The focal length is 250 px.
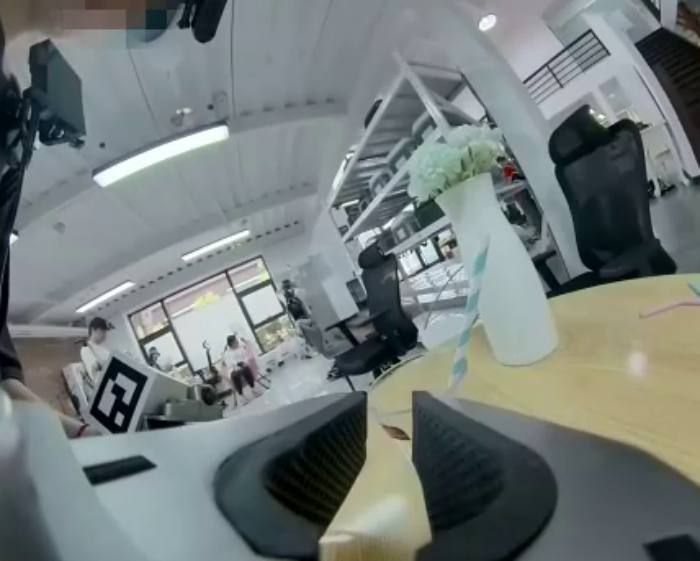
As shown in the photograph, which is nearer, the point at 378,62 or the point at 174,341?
the point at 378,62

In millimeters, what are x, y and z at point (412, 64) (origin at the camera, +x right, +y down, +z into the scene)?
(321, -1252, 1116)

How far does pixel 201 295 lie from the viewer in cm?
433.6

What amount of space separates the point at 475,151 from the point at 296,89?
8.694 feet

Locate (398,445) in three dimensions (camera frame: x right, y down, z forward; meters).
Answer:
(0.050, 0.190, 0.250)

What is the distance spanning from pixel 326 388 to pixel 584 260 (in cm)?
272.4

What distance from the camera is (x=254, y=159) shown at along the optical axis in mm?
2907

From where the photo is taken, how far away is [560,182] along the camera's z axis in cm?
89.4

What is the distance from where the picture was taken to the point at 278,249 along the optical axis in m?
4.592

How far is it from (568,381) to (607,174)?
3.334ft

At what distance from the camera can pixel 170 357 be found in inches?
165.56

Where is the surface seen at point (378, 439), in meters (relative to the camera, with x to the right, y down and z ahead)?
(0.031, 0.199, 0.280)

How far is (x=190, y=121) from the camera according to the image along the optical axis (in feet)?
5.034

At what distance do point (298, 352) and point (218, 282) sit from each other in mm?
1961

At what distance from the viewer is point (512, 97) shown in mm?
1028

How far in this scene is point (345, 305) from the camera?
527.9cm

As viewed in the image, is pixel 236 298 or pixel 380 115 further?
pixel 236 298

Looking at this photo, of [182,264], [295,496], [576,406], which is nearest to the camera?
[295,496]

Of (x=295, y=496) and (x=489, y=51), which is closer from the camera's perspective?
(x=295, y=496)

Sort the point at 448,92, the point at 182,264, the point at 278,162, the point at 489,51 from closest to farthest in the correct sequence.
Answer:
the point at 489,51 < the point at 448,92 < the point at 278,162 < the point at 182,264

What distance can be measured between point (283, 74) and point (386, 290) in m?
2.136

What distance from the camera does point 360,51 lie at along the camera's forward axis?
1.856m

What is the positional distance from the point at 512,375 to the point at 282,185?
4162mm
